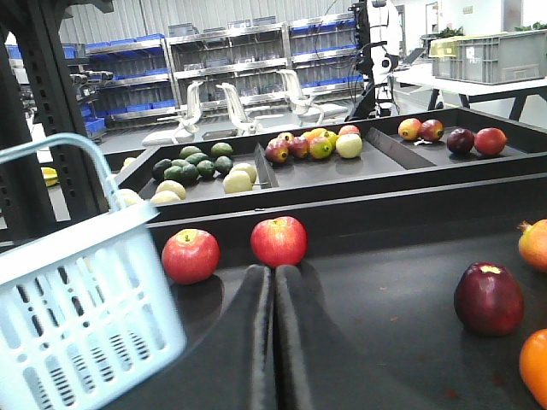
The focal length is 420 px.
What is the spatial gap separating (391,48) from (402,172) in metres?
1.47

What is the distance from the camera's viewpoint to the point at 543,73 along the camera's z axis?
2.01 m

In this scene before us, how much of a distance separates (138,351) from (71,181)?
518 millimetres

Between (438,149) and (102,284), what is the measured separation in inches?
45.68

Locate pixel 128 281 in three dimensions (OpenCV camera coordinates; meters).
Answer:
(-0.138, 0.085, 0.411)

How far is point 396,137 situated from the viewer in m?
1.55

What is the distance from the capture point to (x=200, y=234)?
0.74m

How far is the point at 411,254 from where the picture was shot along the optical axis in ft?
2.42

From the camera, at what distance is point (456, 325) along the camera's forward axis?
1.788 feet

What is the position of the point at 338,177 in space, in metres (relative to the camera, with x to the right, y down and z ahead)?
(0.189, -0.045, 1.191)

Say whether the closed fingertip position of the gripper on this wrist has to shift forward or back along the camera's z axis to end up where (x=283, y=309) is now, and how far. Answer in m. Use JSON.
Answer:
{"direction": "back", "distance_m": 0.026}

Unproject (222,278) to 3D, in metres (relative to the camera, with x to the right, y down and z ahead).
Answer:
(-0.087, 0.152, 0.749)

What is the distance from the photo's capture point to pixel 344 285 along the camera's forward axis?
672mm

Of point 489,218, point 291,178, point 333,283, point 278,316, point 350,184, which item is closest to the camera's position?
point 278,316

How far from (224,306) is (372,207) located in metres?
0.35

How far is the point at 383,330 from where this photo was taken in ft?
1.82

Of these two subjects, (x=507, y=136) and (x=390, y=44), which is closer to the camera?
(x=507, y=136)

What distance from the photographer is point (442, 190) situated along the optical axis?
0.82 meters

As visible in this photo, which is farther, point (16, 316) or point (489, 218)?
point (489, 218)

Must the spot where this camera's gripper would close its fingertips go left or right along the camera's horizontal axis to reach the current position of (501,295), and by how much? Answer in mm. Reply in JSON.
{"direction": "right", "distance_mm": 262}

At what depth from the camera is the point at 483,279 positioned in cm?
49.9

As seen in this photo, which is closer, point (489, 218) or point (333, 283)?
point (333, 283)

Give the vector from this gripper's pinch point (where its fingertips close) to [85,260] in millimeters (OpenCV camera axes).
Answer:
(-170, 31, 266)

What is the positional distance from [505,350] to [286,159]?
1.04 meters

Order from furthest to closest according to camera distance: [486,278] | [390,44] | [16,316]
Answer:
1. [390,44]
2. [486,278]
3. [16,316]

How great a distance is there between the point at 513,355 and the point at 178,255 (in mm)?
489

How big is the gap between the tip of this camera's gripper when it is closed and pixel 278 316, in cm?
1.8
